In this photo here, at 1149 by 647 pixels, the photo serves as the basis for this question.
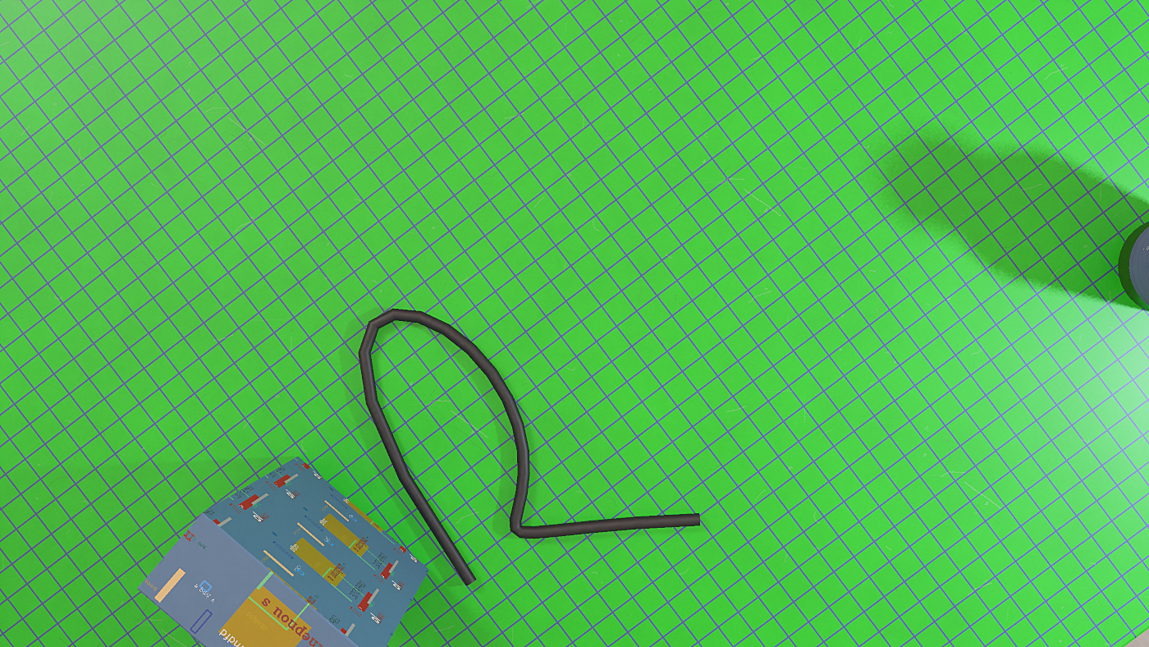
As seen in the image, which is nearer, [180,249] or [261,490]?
[261,490]

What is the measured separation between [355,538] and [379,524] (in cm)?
5.2

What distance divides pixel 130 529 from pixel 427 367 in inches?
6.87

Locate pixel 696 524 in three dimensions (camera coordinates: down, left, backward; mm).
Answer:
(102, -62, -718)

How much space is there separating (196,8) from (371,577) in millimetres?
304

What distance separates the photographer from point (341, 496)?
0.72 m

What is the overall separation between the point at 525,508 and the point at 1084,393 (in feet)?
0.95

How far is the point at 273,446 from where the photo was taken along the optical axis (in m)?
0.72

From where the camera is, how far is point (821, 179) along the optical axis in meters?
0.72

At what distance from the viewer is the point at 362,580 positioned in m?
0.62

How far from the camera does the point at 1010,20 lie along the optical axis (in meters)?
0.71

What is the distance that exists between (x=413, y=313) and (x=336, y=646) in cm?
21.5

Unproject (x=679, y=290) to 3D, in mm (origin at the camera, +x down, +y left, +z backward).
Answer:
(-17, -54, -720)

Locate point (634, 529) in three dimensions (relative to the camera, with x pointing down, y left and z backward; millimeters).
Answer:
(105, -31, -720)

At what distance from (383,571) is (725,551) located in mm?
178

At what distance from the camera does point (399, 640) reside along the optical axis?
727mm

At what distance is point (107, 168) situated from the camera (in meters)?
0.72

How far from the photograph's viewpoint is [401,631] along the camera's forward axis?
72.6cm

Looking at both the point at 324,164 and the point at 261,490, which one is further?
the point at 324,164

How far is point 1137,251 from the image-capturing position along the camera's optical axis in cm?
69.4

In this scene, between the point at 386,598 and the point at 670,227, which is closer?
the point at 386,598
